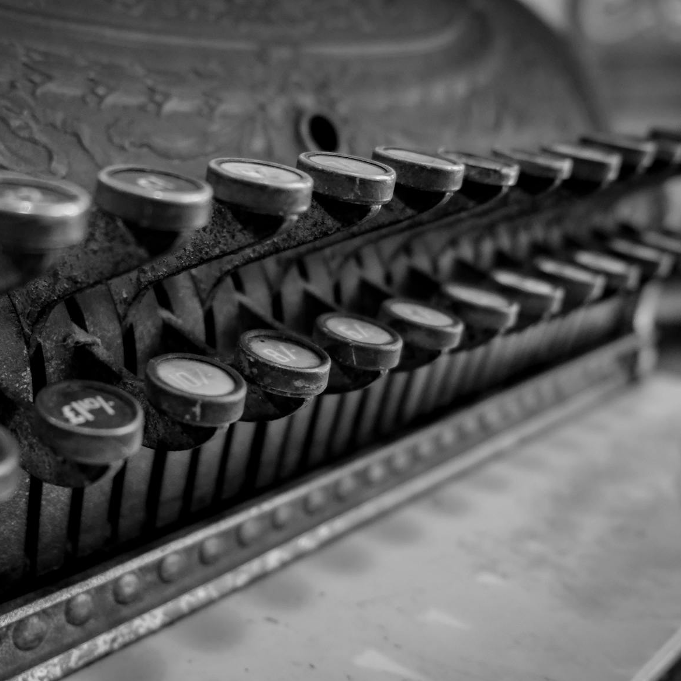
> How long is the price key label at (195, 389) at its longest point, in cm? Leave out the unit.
2.4
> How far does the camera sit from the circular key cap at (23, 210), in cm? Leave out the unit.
24.4
